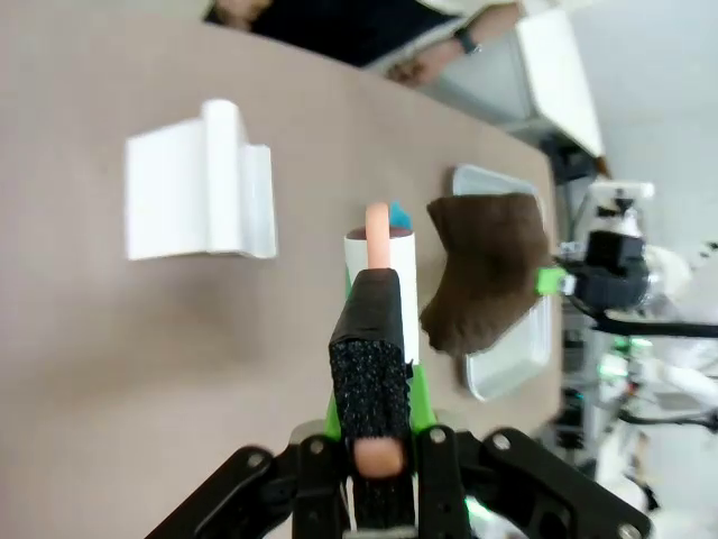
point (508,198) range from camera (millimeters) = 345
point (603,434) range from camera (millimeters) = 1800
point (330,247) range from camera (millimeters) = 433
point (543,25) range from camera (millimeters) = 1070
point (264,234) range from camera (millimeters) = 364
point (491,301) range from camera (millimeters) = 350
